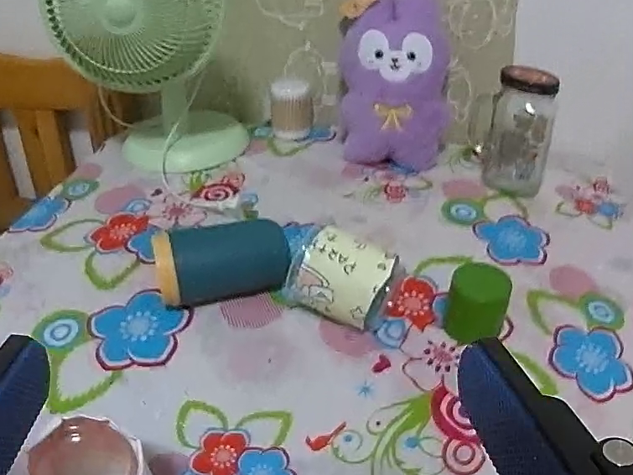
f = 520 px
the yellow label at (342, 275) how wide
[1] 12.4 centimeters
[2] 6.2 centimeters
2

